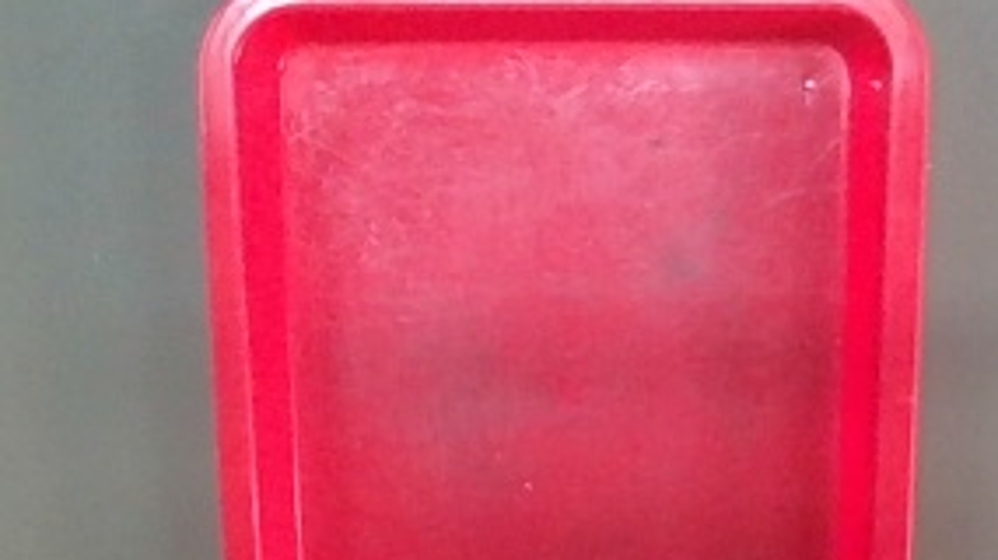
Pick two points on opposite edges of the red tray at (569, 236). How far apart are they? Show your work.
True size ≈ 26.4 cm
Opposite edges: (218, 399), (915, 399)
Size in the image = 915 - 218 = 697 px
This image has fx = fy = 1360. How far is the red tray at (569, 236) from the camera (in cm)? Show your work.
Distance from the camera = focal length × true size / size in the image = 1360 × 26.4 / 697 = 51.5 cm
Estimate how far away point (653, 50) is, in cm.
51.4
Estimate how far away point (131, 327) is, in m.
0.54
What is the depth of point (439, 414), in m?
0.54
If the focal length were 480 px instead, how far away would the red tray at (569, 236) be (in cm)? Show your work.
Distance from the camera = focal length × true size / size in the image = 480 × 26.4 / 697 = 18.2 cm
